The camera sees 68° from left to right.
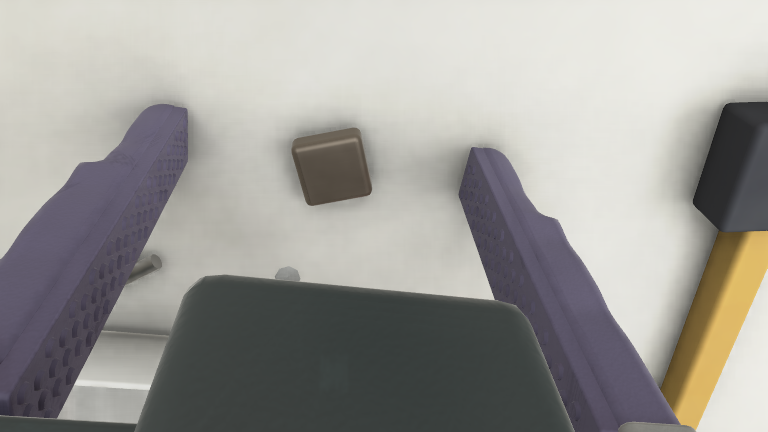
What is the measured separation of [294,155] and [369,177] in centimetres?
2.2

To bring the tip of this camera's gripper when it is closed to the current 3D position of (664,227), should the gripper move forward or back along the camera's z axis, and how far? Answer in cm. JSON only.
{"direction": "forward", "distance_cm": 2.2}

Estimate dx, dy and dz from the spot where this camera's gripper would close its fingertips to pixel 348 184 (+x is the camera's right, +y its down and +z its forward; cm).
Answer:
(0.5, 0.9, -0.3)

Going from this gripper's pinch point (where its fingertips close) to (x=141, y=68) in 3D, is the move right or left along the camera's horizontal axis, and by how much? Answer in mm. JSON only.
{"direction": "left", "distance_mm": 48}

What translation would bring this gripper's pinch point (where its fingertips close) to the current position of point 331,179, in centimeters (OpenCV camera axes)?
(0.1, 0.8, -0.5)

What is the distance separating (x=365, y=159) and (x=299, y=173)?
0.02m

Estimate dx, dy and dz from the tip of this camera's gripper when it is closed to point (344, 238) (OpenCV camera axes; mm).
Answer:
(3, 25, 16)

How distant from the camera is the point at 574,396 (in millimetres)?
93

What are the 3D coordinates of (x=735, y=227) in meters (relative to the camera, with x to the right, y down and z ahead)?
(0.103, 0.003, 0.168)

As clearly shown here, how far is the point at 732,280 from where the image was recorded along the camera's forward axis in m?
0.19

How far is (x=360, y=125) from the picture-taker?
0.16 metres

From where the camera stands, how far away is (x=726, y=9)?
152mm

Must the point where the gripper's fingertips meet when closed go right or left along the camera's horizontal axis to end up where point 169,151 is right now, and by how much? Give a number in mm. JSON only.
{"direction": "left", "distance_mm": 37}

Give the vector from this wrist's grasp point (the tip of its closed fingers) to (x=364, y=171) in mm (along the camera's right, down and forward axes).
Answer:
(10, 6, -5)

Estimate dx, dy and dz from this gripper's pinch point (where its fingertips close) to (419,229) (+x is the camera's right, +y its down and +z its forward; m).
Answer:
(0.027, 0.023, 0.016)

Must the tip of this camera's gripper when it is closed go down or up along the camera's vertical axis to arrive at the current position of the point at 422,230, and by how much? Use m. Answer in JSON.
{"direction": "down", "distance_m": 0.023}

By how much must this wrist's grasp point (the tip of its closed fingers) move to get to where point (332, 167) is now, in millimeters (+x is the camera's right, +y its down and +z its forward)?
(1, 5, -7)

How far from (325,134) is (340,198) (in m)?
0.02

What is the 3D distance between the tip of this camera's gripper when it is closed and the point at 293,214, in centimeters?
2.4

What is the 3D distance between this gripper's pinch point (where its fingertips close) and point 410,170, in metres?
0.02
